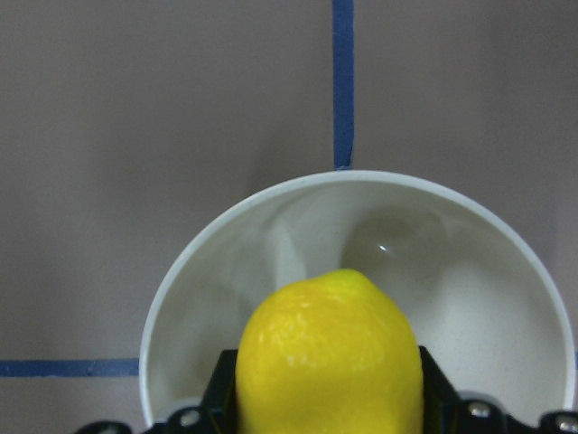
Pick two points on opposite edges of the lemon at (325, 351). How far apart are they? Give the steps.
True size ≈ 6.3 cm
Edges: (238, 351), (418, 351)
Apparent size = 418 - 238 = 180 px
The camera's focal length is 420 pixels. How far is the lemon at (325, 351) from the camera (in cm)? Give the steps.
Distance from the camera = focal length · true size / apparent size = 420 · 6.3 / 180 = 14.7 cm
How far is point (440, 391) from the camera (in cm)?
12.1
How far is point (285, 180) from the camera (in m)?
0.208
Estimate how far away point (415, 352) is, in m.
0.149
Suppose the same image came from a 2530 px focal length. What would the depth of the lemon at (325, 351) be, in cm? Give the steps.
Distance from the camera = focal length · true size / apparent size = 2530 · 6.3 / 180 = 88.5 cm
